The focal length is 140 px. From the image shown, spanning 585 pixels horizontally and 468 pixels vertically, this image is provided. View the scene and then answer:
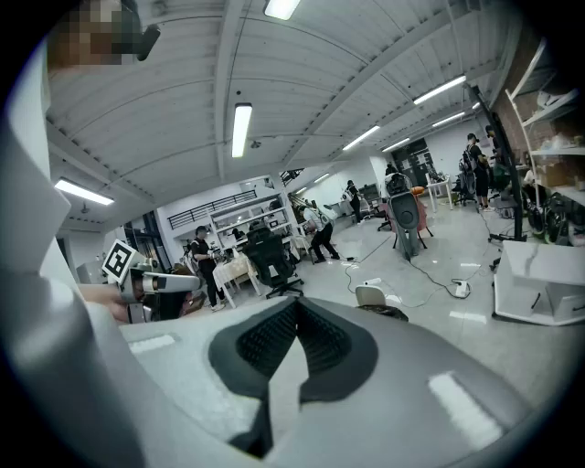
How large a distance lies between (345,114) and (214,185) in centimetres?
370.1

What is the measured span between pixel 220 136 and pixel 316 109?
182.1cm

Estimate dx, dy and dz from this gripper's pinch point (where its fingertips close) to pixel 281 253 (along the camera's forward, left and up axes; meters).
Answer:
(1.696, 0.170, -0.241)

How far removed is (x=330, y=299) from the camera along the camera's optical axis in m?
1.643

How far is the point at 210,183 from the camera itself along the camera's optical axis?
326.7 cm

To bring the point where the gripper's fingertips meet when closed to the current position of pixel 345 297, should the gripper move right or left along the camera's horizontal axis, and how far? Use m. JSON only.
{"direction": "right", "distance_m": 0.629}

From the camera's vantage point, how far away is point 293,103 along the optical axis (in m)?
1.852

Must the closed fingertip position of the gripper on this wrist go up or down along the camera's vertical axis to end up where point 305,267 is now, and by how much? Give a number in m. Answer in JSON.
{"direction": "down", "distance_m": 0.730}

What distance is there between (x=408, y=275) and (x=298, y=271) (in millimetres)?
1998

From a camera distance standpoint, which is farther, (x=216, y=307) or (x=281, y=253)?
(x=216, y=307)

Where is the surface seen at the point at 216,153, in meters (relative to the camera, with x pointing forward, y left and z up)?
(2.397, 1.608, 1.609)

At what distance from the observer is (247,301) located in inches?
89.93

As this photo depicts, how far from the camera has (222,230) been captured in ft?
9.637

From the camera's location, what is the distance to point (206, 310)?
2315mm

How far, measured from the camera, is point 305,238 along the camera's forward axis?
2.913 meters

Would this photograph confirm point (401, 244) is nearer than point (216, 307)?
Yes

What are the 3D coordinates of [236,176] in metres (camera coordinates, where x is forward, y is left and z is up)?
(3.533, 1.618, 1.517)

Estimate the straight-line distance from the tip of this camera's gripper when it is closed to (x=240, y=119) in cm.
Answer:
209.3

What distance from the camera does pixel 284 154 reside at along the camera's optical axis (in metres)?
3.669

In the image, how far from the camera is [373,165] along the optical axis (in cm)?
425.3

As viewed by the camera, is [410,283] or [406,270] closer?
[410,283]

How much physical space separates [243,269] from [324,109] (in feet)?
10.934

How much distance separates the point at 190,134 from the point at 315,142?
3.078 metres

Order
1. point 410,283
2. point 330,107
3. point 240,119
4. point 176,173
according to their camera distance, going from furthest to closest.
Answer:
point 176,173 → point 330,107 → point 240,119 → point 410,283

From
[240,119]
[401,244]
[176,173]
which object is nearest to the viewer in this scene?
[240,119]

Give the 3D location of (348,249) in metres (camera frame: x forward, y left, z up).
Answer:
(3.022, -1.236, -0.404)

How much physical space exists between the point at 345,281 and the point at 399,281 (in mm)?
739
